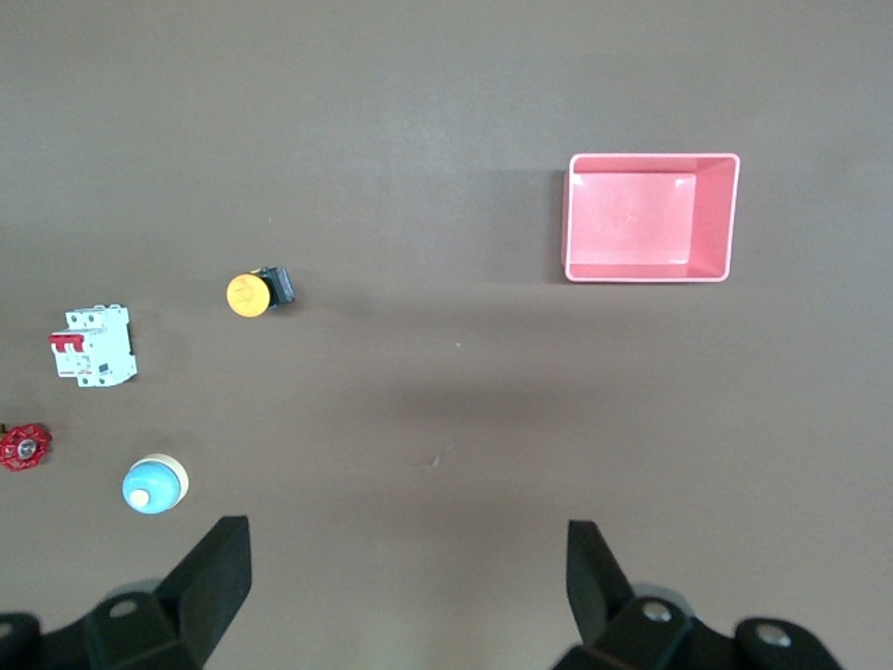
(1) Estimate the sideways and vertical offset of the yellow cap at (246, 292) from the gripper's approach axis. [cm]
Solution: left by 16.9 centimetres; up by 6.2 centimetres
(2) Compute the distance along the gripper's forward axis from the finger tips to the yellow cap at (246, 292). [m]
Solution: 0.330 metres
